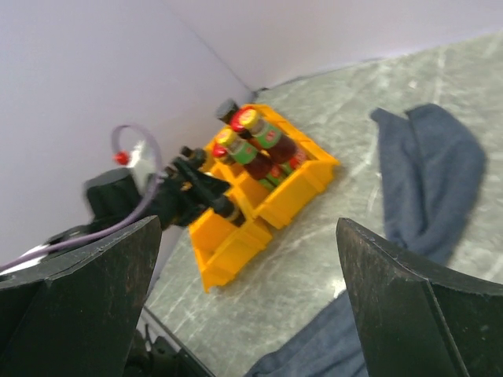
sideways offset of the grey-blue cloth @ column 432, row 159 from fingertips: right: 0.263 m
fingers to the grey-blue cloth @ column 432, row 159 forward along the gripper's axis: 0.243 m
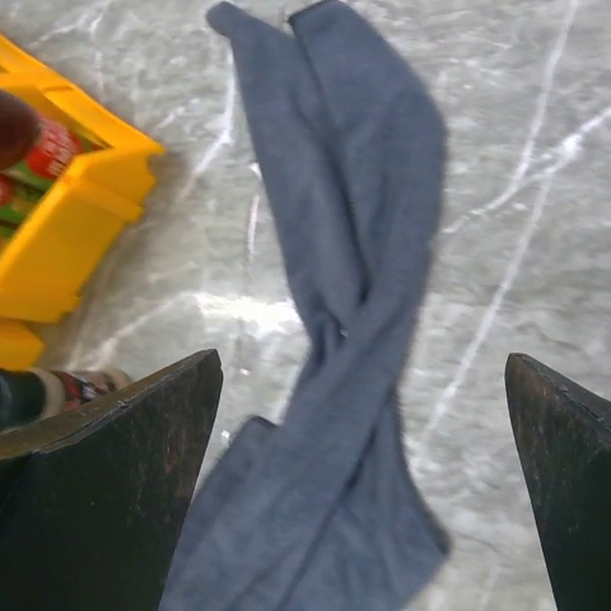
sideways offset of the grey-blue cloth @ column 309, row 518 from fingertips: left: 0.039 m
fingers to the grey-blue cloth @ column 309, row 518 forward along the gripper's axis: 0.019 m
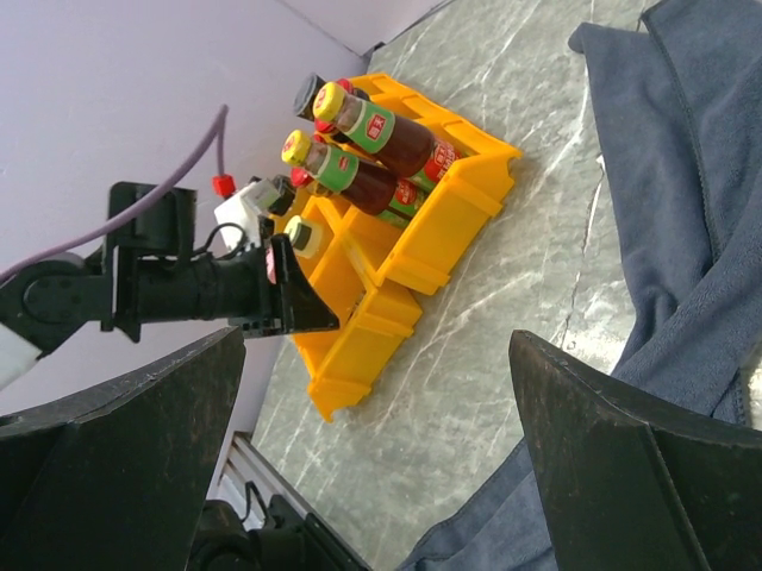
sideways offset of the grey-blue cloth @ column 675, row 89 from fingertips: right: 0.216 m
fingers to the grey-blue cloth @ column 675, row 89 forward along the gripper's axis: 0.252 m
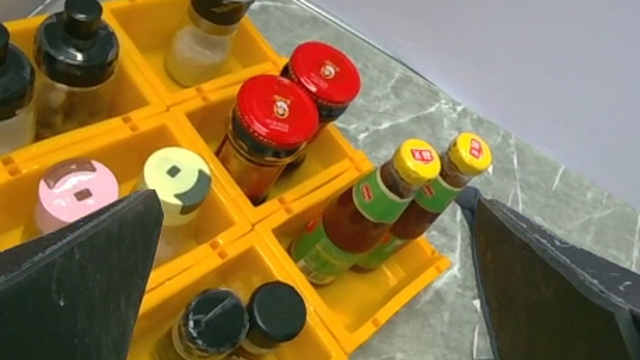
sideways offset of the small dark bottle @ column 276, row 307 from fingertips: left: 0.036 m
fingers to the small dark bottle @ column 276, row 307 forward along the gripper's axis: 0.064 m
